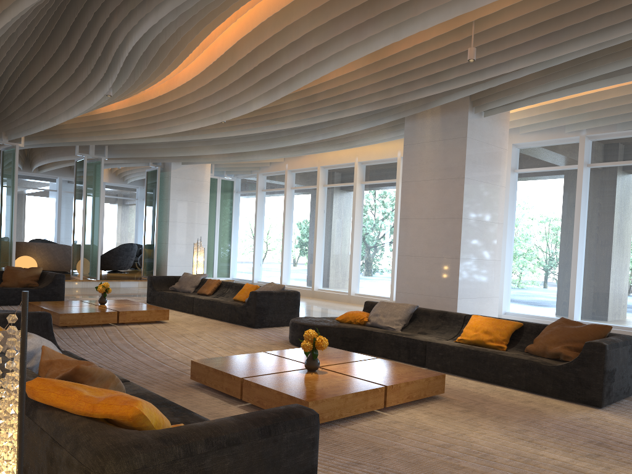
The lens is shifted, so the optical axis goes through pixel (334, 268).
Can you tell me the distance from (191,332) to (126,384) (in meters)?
4.20

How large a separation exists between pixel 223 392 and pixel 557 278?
746 cm

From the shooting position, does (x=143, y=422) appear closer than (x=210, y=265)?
Yes

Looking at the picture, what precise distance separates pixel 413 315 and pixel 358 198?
6.93 metres

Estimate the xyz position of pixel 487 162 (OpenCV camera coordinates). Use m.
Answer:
(2.48, -1.73, 8.87)

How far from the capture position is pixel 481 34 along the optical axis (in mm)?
6374

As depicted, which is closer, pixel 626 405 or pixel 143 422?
pixel 143 422

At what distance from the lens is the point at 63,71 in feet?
28.8

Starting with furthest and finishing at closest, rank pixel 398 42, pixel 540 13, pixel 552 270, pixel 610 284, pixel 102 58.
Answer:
pixel 552 270
pixel 610 284
pixel 102 58
pixel 398 42
pixel 540 13

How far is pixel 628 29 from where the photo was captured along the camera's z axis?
5.27 meters

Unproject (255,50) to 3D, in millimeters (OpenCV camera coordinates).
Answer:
(-1100, -3011, 7550)

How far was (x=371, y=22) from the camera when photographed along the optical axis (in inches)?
230

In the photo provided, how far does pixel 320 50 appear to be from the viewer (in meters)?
6.71

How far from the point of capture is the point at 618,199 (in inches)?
367

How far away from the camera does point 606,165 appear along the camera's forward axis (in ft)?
31.0

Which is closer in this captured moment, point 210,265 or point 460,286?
point 460,286

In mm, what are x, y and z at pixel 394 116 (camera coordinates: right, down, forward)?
(988, -2533, 9143)

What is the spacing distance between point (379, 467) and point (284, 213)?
41.8 feet

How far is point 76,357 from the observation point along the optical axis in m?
4.29

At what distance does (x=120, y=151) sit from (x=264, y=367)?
11.8m

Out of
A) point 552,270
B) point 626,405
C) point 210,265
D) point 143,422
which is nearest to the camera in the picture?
point 143,422

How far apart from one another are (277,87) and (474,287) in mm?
4376

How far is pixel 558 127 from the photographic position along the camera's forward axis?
32.4 ft
